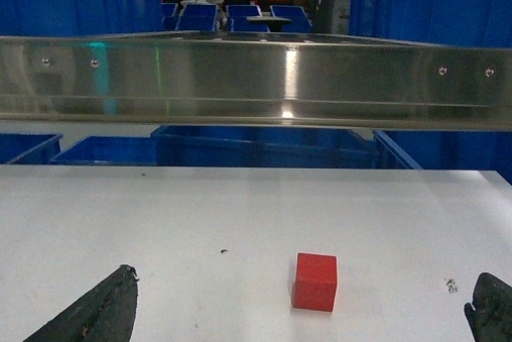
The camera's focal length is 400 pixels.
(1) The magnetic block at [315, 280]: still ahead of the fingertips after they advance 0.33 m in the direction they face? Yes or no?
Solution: No.
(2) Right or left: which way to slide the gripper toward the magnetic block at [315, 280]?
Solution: Pretty sure it's right.
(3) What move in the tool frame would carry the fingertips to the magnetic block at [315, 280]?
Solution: You'd move 0.026 m to the right, 0.158 m down and 0.172 m forward.
